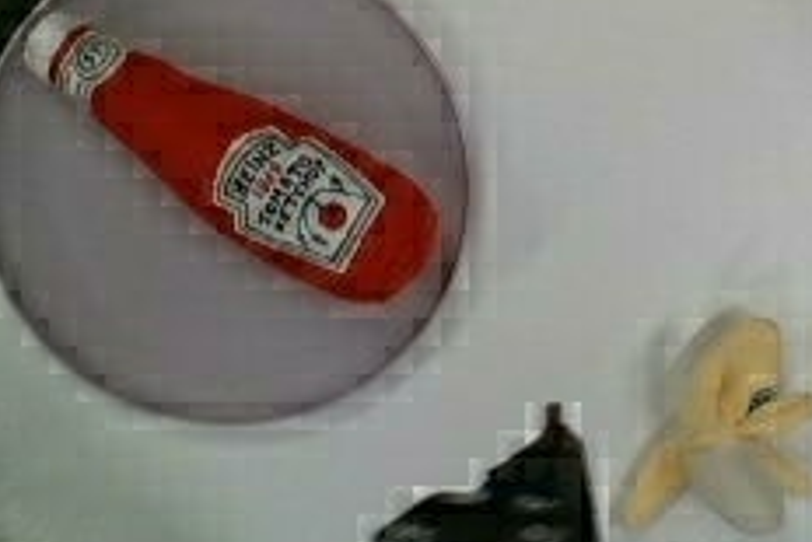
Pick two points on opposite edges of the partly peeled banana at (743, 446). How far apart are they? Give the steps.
Real size ≈ 7.8 cm
Endpoints: (671, 410), (809, 479)
Size in pixels = √((809 − 671)² + (479 − 410)²) = 154 px
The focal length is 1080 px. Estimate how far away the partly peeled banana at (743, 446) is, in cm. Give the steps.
Depth = focal length × real size ÷ size in pixels = 1080 × 7.8 ÷ 154 = 54.7 cm
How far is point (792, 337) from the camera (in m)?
0.566
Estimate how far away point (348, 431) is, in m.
0.556
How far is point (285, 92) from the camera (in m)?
0.558
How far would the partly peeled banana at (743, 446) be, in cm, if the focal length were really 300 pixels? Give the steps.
Depth = focal length × real size ÷ size in pixels = 300 × 7.8 ÷ 154 = 15.2 cm
